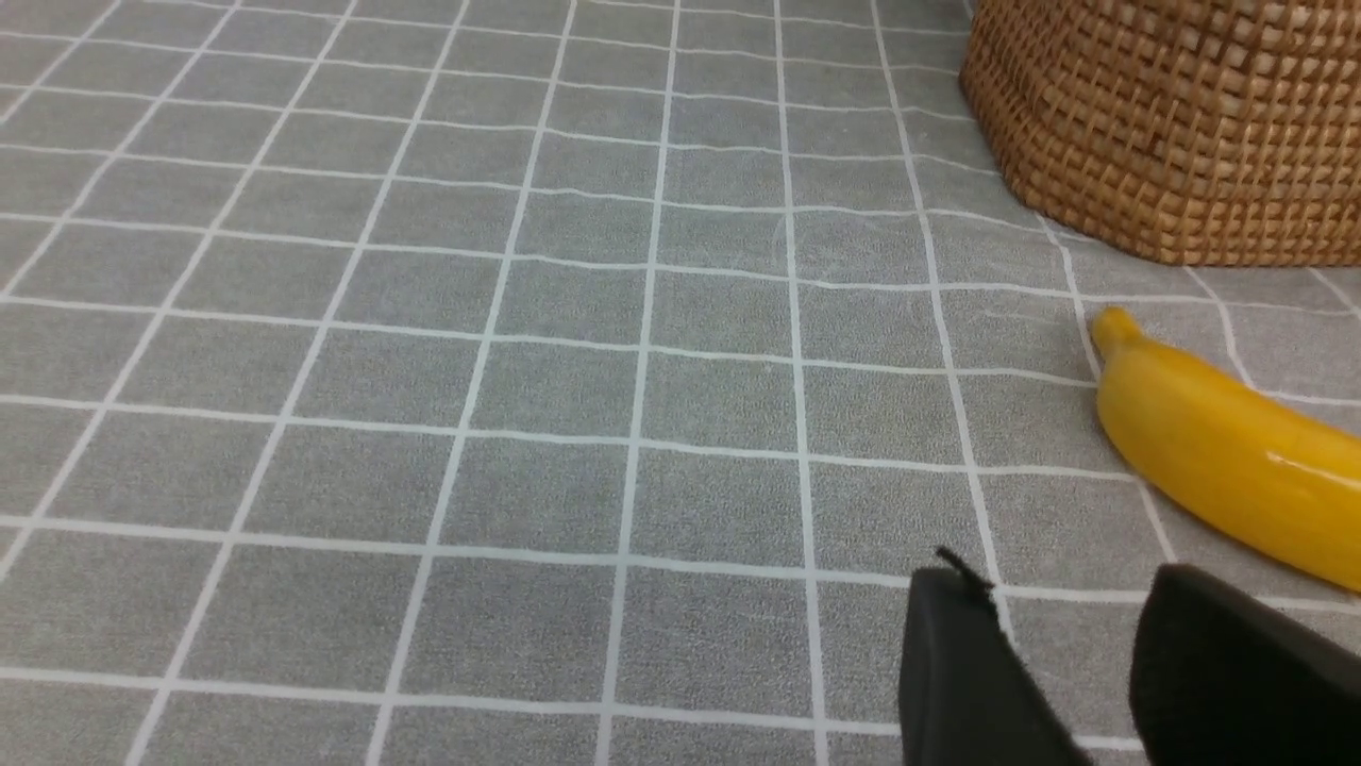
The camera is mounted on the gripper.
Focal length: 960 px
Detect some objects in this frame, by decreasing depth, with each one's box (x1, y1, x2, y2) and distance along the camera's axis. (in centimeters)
- brown wicker basket: [960, 0, 1361, 266], 30.7 cm
- yellow squash: [1092, 307, 1361, 592], 23.5 cm

